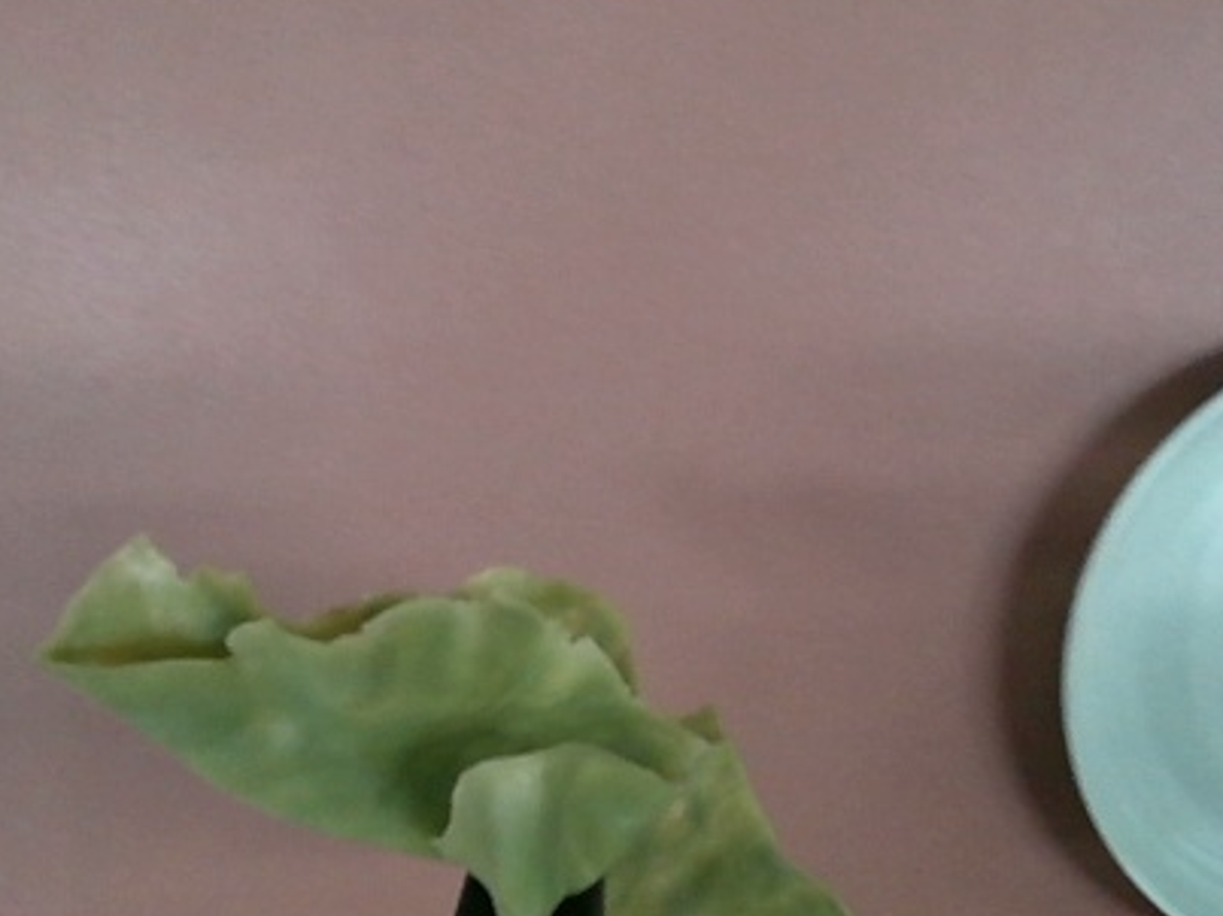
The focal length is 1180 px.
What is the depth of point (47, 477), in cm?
35.9
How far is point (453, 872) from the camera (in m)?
0.375
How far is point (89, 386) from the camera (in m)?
0.354
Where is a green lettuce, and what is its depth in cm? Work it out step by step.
Location: (468, 729)
Edges: (447, 859), (596, 595)
Apparent span = √((596 − 447)² + (859 − 595)²) = 303 px
Actual span ≈ 3.4 cm
Distance = focal length × actual span / apparent span = 1180 × 3.4 / 303 = 13.2 cm
